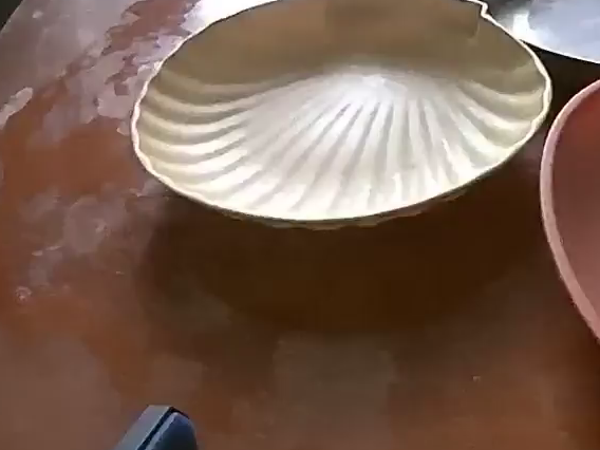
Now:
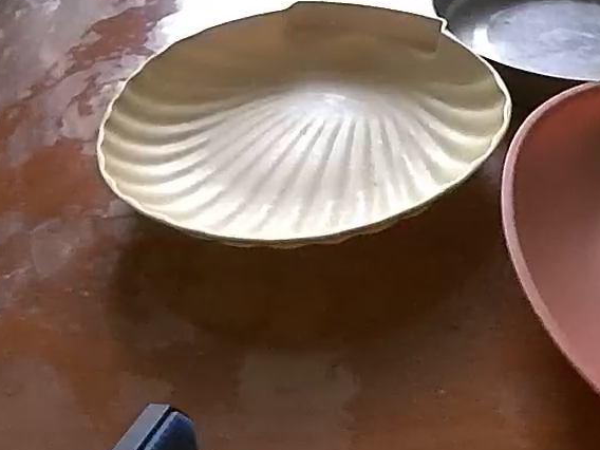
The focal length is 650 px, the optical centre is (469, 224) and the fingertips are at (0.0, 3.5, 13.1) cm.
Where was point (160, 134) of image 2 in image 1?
[196, 114]
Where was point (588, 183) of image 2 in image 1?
out of view
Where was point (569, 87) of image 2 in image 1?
out of view
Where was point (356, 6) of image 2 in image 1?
out of view
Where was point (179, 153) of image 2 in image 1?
[215, 133]
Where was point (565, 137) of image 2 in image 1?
out of view
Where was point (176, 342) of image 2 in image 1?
[213, 324]
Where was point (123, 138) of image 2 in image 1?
[159, 118]
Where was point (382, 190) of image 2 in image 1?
[420, 173]
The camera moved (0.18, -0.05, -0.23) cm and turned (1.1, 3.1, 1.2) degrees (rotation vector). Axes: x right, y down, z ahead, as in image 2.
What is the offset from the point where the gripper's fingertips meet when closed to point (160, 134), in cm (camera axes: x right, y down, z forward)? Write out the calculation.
Same point in image 1: (196, 114)
Lens distortion: too large to triangulate
Depth ≈ 23.2 cm
Right of the camera ≈ -12.1 cm
Down from the camera ≈ -3.5 cm
Offset = (right, down, depth) - fingertips = (-12.1, -3.5, 23.2) - (0.0, 3.5, 13.1) = (-12.1, -7.0, 10.1) cm
If I closed now, would that point be between the fingertips? no
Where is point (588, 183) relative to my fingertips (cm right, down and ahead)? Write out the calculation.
Same point in image 1: out of view, so can't triangulate
Depth ≈ 22.0 cm
Right of the camera = (x - centre x) · depth / focal length = (588 - 469) · 22.0 / 650 = 4.0 cm
Down from the camera = (y - centre y) · depth / focal length = (183 - 224) · 22.0 / 650 = -1.4 cm
Offset = (right, down, depth) - fingertips = (4.0, -1.4, 22.0) - (0.0, 3.5, 13.1) = (4.0, -4.9, 8.9) cm
If I closed now, would that point be between the fingertips? no
